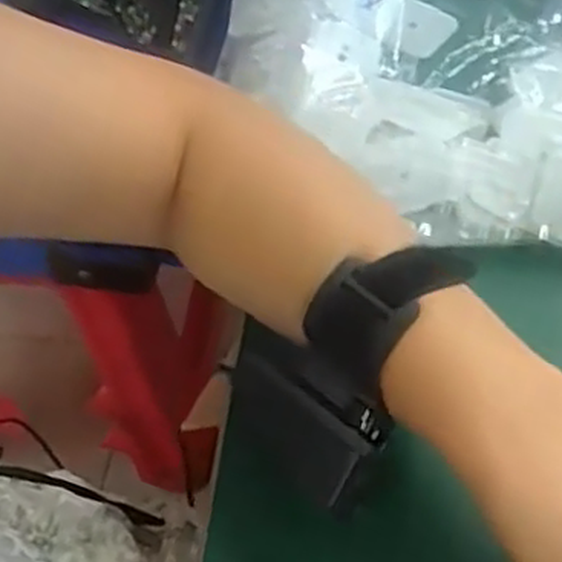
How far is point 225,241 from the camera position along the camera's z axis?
33.9cm

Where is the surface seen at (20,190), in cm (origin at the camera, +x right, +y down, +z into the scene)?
(-9.4, -3.3, 32.0)

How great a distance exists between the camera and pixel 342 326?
0.302 metres

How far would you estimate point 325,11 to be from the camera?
0.474m

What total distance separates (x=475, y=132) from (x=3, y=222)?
233 millimetres

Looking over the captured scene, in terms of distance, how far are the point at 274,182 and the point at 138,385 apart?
0.598 metres

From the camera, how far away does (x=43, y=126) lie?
0.309m

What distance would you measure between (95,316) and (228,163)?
0.552 metres

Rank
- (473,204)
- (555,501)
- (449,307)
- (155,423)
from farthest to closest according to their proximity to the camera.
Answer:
(155,423) > (473,204) > (449,307) > (555,501)

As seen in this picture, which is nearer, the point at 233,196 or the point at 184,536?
the point at 233,196

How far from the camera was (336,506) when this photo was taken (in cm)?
30.6

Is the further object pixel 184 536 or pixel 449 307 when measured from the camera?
pixel 184 536

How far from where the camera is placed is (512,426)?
26.6 cm

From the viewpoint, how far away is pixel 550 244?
397 millimetres

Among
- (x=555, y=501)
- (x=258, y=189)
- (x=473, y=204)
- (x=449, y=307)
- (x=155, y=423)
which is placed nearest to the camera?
(x=555, y=501)

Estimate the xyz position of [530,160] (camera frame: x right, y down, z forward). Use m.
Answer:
(0.122, -0.059, 0.405)

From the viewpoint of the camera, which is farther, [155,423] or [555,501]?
[155,423]

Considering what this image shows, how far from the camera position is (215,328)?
42.53 inches

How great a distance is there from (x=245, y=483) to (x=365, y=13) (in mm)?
265

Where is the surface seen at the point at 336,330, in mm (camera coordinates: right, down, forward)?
(20, 17, 304)

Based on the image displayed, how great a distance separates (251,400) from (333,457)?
0.049 metres

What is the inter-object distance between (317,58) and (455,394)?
238 mm

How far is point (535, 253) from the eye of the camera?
39.7 centimetres
